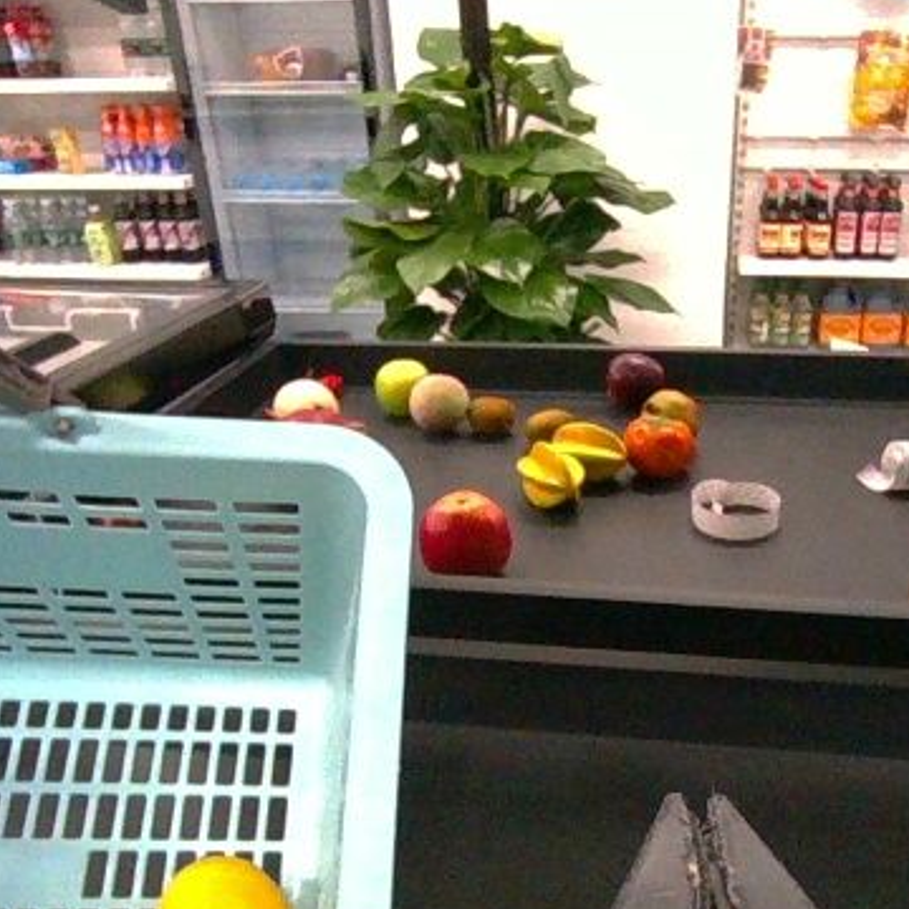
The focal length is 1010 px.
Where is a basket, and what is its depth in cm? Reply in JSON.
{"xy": [94, 652], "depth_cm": 49.8}
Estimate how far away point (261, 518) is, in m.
0.40
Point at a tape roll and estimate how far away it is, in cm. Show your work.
Pixel: (728, 508)
Endpoints: (693, 511), (778, 511)
Span in the image = 778 − 693 = 85 px
Real span ≈ 9.5 cm
Distance from the camera = focal length × real span / span in the image = 1010 × 9.5 / 85 = 112.9 cm
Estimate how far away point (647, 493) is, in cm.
118.8
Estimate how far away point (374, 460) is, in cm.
38.1
